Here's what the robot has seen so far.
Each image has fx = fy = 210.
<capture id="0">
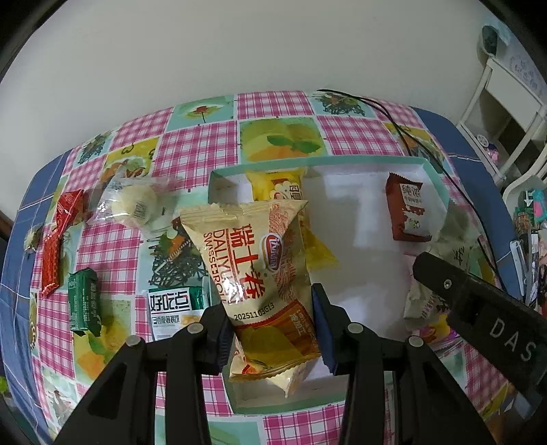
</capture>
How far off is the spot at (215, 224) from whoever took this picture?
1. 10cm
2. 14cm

1

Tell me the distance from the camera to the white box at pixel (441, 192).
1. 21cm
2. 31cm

1

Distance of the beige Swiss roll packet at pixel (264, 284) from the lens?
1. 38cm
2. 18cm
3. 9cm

3

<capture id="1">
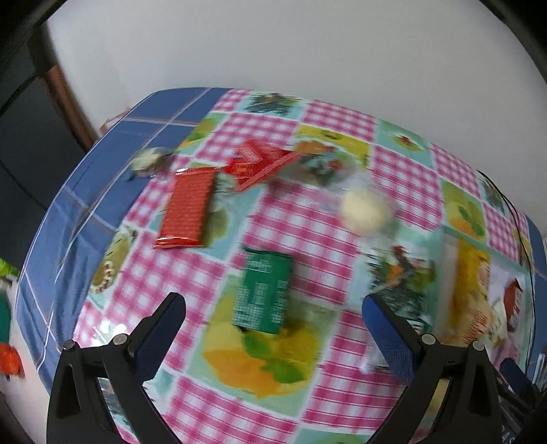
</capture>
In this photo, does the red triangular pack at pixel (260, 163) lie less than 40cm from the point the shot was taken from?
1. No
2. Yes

2

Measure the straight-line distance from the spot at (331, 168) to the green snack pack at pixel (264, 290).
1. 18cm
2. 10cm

1

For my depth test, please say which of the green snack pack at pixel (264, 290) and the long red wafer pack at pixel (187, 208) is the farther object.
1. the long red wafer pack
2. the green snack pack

1

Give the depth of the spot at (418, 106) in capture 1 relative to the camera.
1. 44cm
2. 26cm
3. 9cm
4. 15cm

2

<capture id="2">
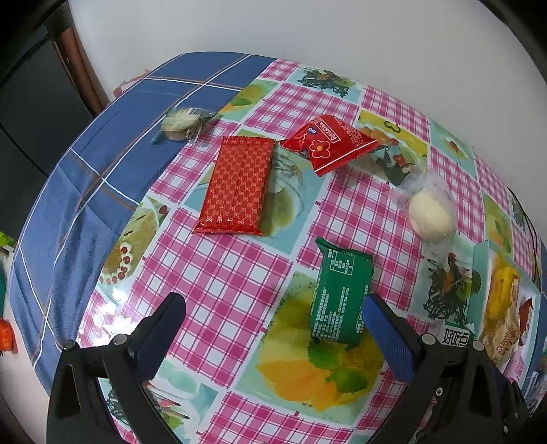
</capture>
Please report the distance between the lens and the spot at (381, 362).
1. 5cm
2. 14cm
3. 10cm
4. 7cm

2

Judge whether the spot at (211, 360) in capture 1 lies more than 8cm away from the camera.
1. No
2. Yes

2

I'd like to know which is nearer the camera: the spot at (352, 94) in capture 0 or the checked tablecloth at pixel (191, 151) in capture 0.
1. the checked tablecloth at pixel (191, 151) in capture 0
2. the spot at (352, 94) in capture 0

1

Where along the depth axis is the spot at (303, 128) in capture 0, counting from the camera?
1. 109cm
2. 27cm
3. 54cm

2

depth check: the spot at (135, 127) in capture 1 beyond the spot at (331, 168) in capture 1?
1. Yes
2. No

1

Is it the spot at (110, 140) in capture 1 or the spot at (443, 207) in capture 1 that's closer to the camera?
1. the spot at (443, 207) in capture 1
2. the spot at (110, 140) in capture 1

1

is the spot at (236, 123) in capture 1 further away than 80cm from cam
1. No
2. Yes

1

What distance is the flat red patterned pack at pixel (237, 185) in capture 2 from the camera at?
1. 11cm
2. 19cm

2

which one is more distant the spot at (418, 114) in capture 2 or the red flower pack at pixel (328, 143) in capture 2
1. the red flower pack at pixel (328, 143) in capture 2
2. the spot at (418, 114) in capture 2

2

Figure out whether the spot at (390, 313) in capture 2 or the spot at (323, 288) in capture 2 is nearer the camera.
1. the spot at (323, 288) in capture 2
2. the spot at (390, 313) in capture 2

2

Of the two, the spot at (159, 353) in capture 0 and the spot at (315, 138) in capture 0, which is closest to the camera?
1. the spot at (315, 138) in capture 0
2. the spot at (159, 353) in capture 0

2

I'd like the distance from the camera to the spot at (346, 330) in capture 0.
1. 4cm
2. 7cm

2

